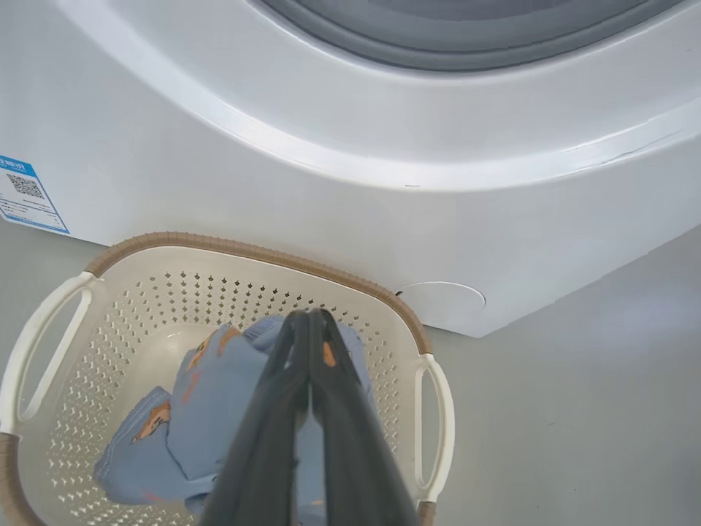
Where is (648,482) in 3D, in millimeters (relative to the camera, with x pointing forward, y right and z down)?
(491, 399, 294)

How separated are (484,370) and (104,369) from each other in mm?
435

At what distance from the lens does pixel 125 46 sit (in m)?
0.18

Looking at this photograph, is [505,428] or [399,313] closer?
[399,313]

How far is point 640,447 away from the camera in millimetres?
514

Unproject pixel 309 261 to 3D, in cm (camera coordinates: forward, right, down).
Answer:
(31.8, -3.7, -0.1)

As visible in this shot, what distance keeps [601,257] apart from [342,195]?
0.24 meters

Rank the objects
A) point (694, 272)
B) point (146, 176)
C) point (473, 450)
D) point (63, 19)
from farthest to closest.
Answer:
point (694, 272) → point (473, 450) → point (146, 176) → point (63, 19)

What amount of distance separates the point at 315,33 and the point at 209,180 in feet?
0.43

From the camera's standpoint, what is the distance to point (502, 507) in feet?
1.33

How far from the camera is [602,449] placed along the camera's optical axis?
490 mm

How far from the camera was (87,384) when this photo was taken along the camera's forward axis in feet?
0.87

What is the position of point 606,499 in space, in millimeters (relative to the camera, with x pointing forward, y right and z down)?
(456, 319, 294)

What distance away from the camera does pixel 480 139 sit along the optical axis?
0.24 meters

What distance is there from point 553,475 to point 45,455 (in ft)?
1.70

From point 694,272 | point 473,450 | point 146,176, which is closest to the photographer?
point 146,176

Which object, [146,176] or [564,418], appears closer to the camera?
[146,176]

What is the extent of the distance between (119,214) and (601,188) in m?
0.39

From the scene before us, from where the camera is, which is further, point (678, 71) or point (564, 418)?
point (564, 418)

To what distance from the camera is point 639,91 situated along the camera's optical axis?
20.9 cm

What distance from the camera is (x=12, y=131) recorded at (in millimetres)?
229

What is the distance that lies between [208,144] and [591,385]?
596 millimetres

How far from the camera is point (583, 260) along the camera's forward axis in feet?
1.10
